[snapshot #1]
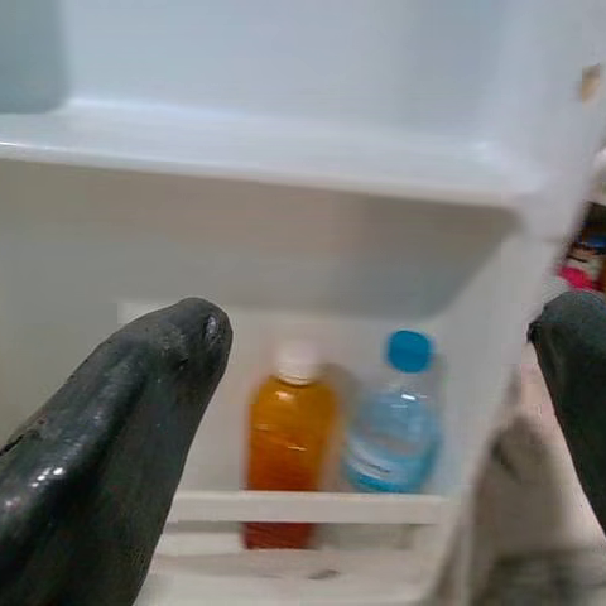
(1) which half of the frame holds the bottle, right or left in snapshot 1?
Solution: right
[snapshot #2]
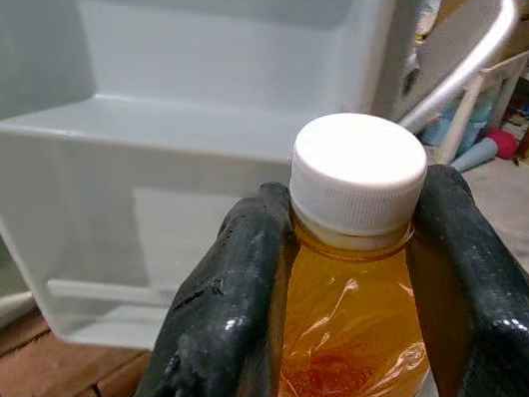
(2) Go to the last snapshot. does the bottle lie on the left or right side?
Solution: right
